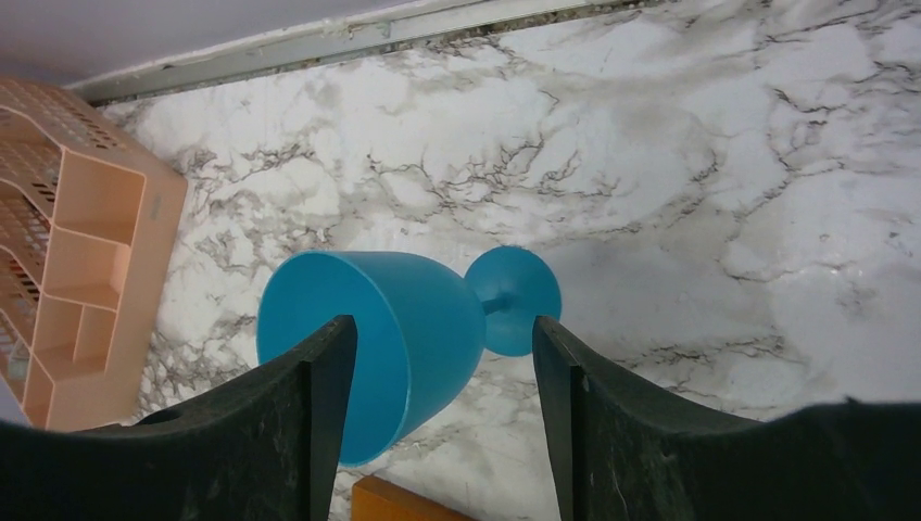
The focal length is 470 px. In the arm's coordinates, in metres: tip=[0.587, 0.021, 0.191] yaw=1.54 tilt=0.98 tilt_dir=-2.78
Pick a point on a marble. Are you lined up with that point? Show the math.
Marble: pixel (672, 141)
Going straight down, the gripper lands at: (590, 292)
Offset right in the image ≈ 0.049 m
Offset up in the image ≈ 0.088 m
Image right, in the arm's axes = (cos(yaw), sin(yaw)) = (cos(1.54), sin(1.54)) = (0.031, 1.000)
Image up, in the arm's axes = (-sin(yaw), cos(yaw)) = (-1.000, 0.031)
Move = offset right * image right + offset up * image up = 0.049 * (0.031, 1.000) + 0.088 * (-1.000, 0.031) = (-0.086, 0.052) m
Target = tip + move = (0.587, 0.021) + (-0.086, 0.052) = (0.501, 0.073) m
Distance to move = sqrt((-0.086)^2 + 0.052^2) = 0.100 m
Lined up (within 0.02 m)? 0.100 >= 0.02, so no
